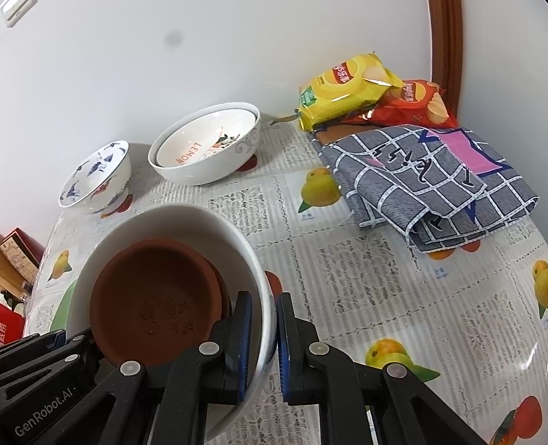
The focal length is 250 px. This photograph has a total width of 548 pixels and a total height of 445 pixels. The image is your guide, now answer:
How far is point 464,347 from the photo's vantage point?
0.561 feet

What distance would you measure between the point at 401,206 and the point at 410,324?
0.369ft

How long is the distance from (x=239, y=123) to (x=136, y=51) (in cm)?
25.3

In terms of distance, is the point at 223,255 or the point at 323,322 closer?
the point at 223,255

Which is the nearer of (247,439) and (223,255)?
(223,255)

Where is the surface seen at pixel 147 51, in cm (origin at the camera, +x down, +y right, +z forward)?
(-31.9, -22.7, 34.6)

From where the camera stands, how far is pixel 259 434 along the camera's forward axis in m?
0.17

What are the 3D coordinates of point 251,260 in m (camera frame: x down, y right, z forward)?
(0.015, -0.009, 0.101)

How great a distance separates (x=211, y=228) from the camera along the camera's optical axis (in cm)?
12.7

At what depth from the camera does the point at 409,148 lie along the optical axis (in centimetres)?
29.4

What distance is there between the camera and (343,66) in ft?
1.19

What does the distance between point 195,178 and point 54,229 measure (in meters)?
0.44

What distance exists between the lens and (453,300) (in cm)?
20.4

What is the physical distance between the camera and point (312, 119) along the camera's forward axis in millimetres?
392

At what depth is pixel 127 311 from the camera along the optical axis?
0.12 meters

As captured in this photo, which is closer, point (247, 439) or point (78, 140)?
point (247, 439)

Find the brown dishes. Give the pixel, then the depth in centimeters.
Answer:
(155, 300), 12.8 centimeters

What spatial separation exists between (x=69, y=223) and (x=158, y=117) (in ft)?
1.05

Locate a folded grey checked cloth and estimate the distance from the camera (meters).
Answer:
(431,184), 0.268 meters
